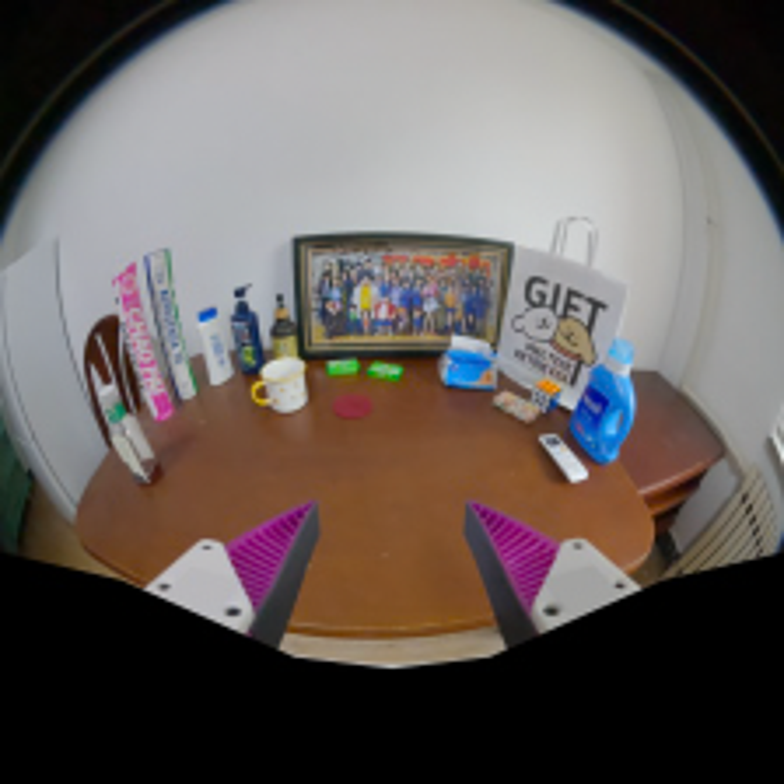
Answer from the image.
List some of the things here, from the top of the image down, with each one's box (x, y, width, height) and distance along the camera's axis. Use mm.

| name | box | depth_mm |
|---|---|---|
| white gift bag | [497, 217, 129, 193] | 611 |
| framed group photo | [294, 234, 220, 123] | 786 |
| dark blue pump bottle | [231, 284, 31, 90] | 679 |
| glass bottle | [270, 294, 28, 63] | 722 |
| white blue bottle | [196, 308, 38, 77] | 694 |
| blue detergent bottle | [570, 340, 67, 126] | 493 |
| blue tissue pack | [438, 340, 59, 48] | 715 |
| white mug | [252, 357, 56, 56] | 658 |
| green small box | [326, 357, 34, 17] | 770 |
| green small box | [368, 360, 34, 22] | 750 |
| red round coaster | [332, 396, 39, 24] | 654 |
| white remote control | [539, 434, 49, 49] | 538 |

